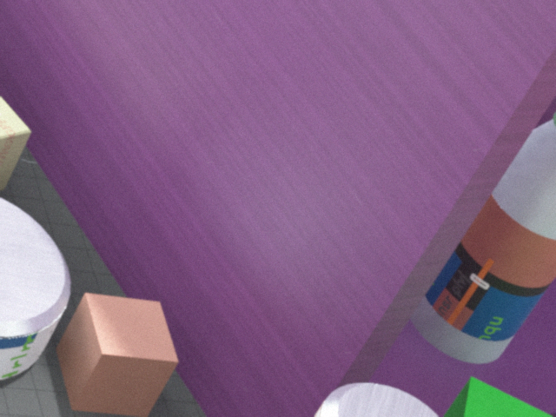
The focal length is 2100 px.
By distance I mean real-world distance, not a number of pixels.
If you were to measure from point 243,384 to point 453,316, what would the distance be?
4.96 inches

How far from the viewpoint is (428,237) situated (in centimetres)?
76.8

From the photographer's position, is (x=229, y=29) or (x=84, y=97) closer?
(x=229, y=29)

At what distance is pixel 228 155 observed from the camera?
0.850 meters

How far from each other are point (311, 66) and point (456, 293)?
16.9cm

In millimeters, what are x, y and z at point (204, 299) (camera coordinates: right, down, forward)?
(-30, 38, 869)

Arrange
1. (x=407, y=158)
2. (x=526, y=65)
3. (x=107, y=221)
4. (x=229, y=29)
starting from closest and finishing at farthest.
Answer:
(x=526, y=65) → (x=407, y=158) → (x=229, y=29) → (x=107, y=221)

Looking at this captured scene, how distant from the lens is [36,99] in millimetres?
949

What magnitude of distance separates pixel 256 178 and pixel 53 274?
0.090 m

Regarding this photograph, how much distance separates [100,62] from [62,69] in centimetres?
2.9

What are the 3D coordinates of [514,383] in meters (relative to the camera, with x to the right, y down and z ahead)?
(0.107, 0.079, 0.954)

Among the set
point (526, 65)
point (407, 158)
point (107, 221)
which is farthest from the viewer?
point (107, 221)

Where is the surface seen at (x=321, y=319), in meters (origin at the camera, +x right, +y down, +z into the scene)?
(0.017, 0.043, 0.816)

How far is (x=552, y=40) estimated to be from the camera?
0.715 meters

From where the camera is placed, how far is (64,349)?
85.8 cm

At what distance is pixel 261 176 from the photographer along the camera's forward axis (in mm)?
835

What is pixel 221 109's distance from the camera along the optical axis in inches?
33.51

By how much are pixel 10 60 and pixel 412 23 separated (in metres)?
0.260

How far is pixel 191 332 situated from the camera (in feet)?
2.880

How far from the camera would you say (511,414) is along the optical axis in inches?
33.58

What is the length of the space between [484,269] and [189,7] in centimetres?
17.7
